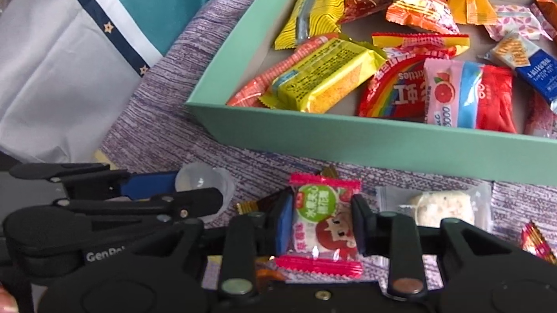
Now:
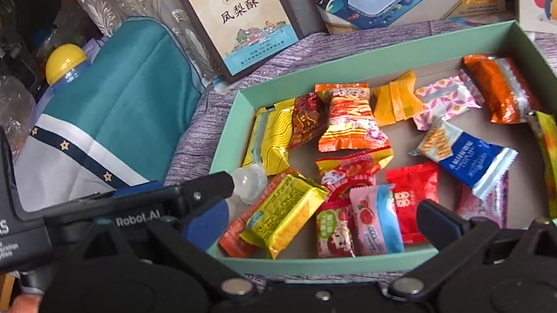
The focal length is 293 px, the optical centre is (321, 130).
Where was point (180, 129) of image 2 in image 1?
[201, 3]
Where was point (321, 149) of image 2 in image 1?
[388, 17]
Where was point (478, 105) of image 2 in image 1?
[550, 37]
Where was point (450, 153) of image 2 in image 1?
[528, 63]
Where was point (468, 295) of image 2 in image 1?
on the gripper
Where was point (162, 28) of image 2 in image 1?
out of view
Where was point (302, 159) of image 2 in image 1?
[351, 36]
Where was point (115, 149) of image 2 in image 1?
[126, 0]
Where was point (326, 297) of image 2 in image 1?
on the gripper
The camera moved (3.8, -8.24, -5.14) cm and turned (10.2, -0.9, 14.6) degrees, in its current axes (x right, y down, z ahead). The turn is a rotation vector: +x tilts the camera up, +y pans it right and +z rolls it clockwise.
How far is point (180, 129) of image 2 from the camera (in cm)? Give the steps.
Same point in image 1: (201, 3)
Lens distortion: too large to triangulate
Estimated depth ≈ 52.8 cm
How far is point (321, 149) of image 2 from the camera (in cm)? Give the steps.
Same point in image 1: (388, 17)
Lens distortion: too large to triangulate
Estimated depth ≈ 28.8 cm
